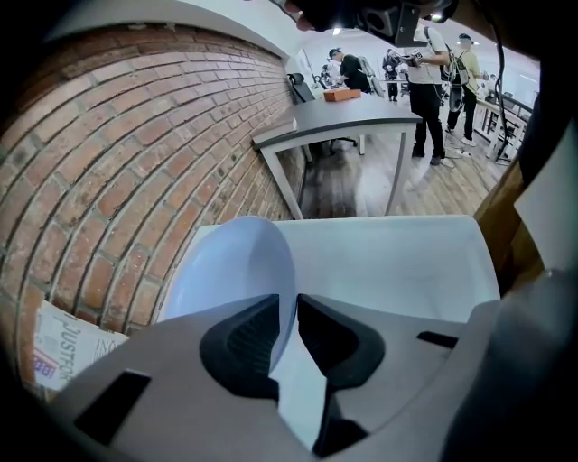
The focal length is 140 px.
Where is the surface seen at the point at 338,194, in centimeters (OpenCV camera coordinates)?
(55.4, -39.2, 143.7)

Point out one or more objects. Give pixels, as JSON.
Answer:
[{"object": "plate", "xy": [226, 270]}]

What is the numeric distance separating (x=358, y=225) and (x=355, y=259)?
0.06 metres

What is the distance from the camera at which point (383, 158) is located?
1.53 metres

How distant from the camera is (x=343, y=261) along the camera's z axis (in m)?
0.18

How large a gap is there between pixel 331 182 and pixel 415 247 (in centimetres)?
159.0

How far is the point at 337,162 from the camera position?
1.79 m

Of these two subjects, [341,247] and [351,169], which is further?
[351,169]

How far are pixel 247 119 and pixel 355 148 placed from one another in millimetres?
1914

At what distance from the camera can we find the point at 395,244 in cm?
16.6

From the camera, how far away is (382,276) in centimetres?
15.1

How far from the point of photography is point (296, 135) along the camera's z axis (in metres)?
0.61

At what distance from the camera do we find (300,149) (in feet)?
5.65

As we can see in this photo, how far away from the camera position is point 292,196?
104.5 cm

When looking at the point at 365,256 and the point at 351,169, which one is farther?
the point at 351,169

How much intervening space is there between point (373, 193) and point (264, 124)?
1209mm

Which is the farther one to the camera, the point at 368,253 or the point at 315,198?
the point at 315,198

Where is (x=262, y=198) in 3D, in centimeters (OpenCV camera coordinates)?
(-15.2, -18.4, 79.4)
